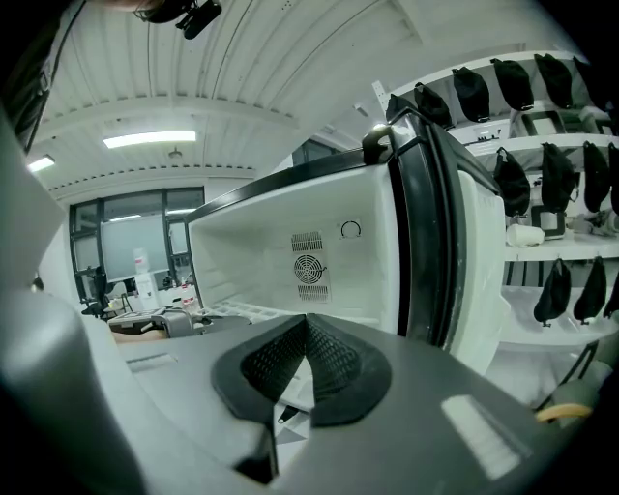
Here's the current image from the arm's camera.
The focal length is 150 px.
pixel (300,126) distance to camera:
2.006 m
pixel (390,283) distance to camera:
0.140 m
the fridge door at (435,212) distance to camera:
0.081 m
